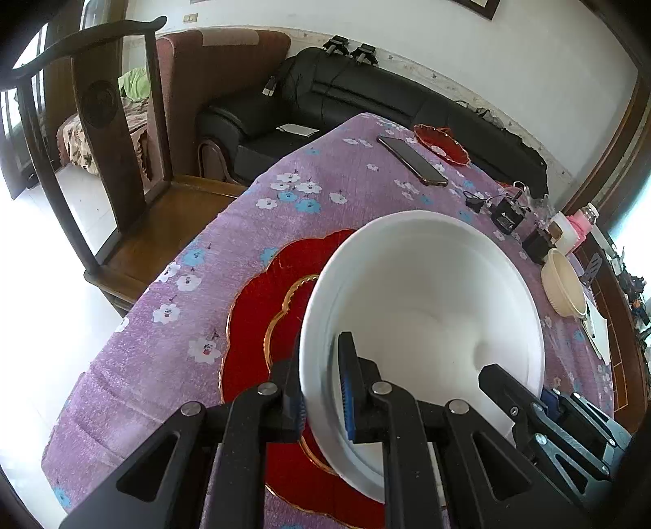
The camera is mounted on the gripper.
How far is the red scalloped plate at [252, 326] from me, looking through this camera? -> Roughly 13.2 centimeters.
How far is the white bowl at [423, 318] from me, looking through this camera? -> Roughly 15.5 centimeters.
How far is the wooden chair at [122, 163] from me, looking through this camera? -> Roughly 38.8 centimeters.
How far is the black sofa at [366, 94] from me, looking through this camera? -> Roughly 112.8 centimeters.
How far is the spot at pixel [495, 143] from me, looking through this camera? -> Roughly 108.7 centimeters.
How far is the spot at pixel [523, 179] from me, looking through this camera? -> Roughly 111.8 centimeters.
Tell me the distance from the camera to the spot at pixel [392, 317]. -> Roughly 14.7 centimeters.
